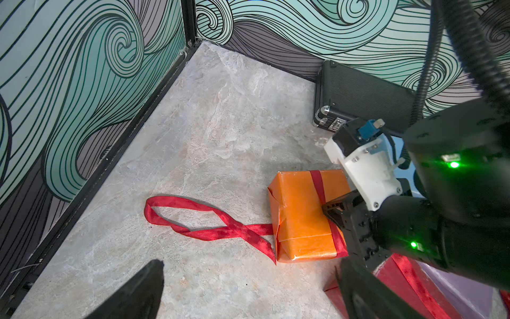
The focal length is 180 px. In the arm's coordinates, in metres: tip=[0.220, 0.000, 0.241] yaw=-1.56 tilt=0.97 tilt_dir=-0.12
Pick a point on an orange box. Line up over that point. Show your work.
Orange box: at (309, 238)
Spot straight below the gripper: (225, 263)
Error right in the image ≈ 0.118 m
Error up in the image ≈ 0.032 m
Image right, in the arm's axes = (cos(yaw), sin(yaw)) = (cos(-1.56), sin(-1.56)) = (0.011, -1.000)
Image up, in the arm's axes = (-sin(yaw), cos(yaw)) = (1.000, 0.011)
Move = error right · image right + error up · image up = 0.118 · (0.011, -1.000) + 0.032 · (1.000, 0.011) = (0.033, -0.118) m
New position = tip + move = (0.220, 0.000) + (0.033, -0.118) = (0.253, -0.118) m
Length of the move = √(0.033² + (-0.118)²) = 0.123 m
Lined up to begin with (within 0.02 m)? 0.123 ≥ 0.02, so no
